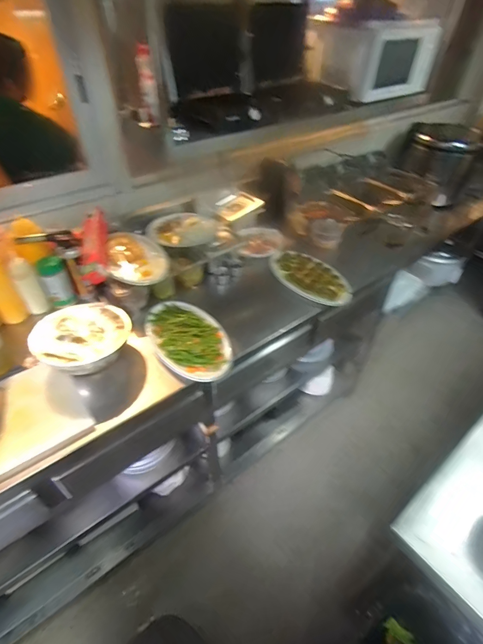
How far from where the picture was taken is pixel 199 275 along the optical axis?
1.175m

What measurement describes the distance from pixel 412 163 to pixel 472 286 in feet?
3.289

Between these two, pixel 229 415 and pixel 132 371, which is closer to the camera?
pixel 132 371

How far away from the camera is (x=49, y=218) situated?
4.022 ft

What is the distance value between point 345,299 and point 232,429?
655 mm

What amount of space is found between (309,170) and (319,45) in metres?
0.500

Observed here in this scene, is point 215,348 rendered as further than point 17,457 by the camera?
Yes

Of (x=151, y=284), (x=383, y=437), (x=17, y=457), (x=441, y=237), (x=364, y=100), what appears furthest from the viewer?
(x=441, y=237)

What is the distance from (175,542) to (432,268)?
7.045 feet

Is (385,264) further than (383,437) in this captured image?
No

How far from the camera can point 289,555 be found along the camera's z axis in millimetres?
1384

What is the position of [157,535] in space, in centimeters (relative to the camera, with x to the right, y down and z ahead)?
(-32.6, 83.0, 135.7)

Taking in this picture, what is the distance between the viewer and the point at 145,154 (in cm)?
129.1

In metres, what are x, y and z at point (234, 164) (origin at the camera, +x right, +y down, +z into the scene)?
(-0.028, -0.667, 1.476)

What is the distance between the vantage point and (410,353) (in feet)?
6.393

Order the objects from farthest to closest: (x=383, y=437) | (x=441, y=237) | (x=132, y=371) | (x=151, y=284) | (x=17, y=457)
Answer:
(x=441, y=237)
(x=383, y=437)
(x=151, y=284)
(x=132, y=371)
(x=17, y=457)

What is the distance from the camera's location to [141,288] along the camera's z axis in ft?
3.445

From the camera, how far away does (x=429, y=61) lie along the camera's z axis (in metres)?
1.481

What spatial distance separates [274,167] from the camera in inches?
54.94

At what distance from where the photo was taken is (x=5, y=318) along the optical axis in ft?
3.343

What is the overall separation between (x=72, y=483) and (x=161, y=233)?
875mm

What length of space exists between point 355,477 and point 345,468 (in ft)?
0.203

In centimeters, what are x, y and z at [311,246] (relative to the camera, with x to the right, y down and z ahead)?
(27.6, -29.6, 136.7)
